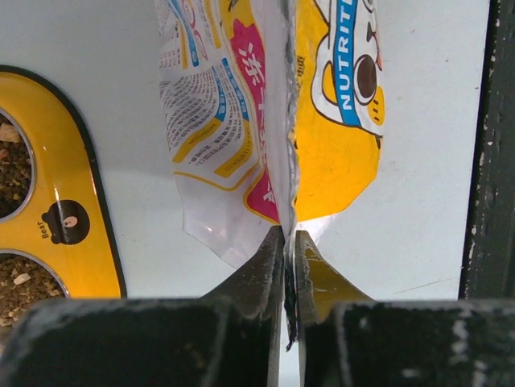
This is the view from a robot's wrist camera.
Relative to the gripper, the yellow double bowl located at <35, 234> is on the left.
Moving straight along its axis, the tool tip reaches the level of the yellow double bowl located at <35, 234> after 13 cm.
